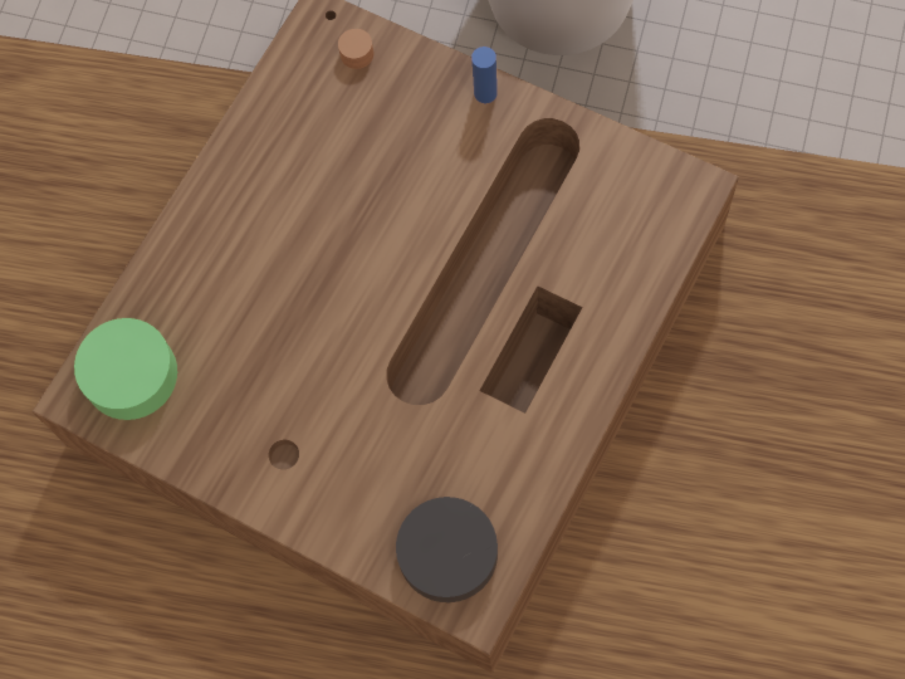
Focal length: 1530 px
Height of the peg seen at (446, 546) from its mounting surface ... 0.011 m
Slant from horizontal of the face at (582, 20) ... 80 degrees
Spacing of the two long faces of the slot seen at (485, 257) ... 0.025 m
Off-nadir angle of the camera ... 20 degrees
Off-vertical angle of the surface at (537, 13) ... 10 degrees
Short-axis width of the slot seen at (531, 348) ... 0.019 m
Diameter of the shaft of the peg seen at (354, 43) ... 0.014 m
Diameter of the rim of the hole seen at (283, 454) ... 0.012 m
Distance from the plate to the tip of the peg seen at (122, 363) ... 0.014 m
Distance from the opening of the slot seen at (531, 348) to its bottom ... 0.030 m
